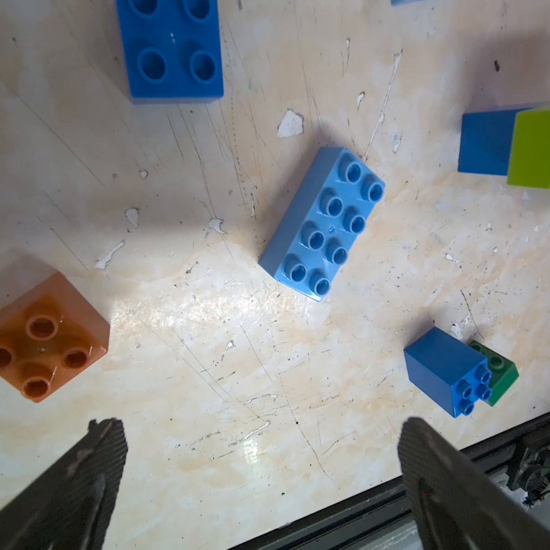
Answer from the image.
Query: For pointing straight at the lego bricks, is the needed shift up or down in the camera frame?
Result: up
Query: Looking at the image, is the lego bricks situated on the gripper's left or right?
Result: right
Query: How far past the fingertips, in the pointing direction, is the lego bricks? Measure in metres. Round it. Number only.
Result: 0.07
